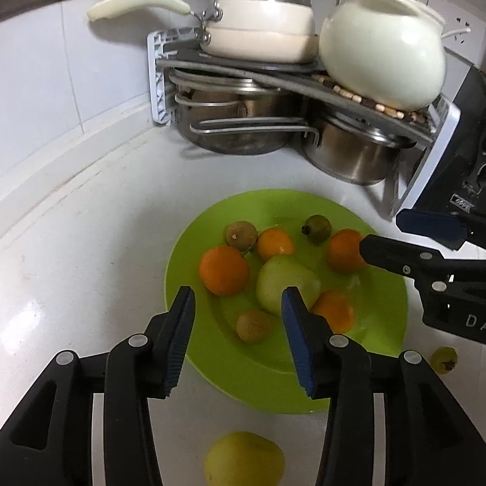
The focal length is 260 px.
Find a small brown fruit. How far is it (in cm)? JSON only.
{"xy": [253, 326], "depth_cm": 17.7}
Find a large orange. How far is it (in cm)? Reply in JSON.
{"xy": [345, 250], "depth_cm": 20.6}
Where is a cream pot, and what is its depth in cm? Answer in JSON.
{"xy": [382, 54], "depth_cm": 16.9}
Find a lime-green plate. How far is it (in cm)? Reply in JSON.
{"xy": [377, 345], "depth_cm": 17.2}
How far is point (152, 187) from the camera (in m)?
0.300
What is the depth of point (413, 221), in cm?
15.6
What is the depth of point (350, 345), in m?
0.072
